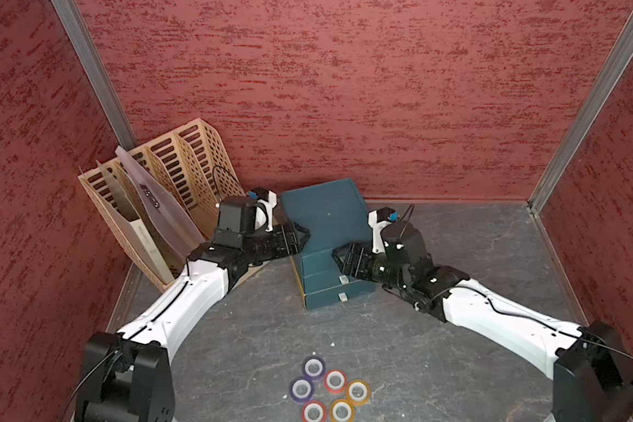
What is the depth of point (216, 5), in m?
0.831
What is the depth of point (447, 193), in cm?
125.7
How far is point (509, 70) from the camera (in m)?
0.946
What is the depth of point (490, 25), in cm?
86.3
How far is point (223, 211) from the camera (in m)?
0.672
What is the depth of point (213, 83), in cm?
97.2
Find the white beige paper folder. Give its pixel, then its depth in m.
(131, 214), 0.786 m
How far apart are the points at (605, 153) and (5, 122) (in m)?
1.274
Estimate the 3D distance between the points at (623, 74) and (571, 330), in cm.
75.6
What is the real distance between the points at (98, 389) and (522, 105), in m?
1.074
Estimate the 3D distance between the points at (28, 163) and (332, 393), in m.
0.755
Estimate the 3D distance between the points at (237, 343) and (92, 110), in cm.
65.6
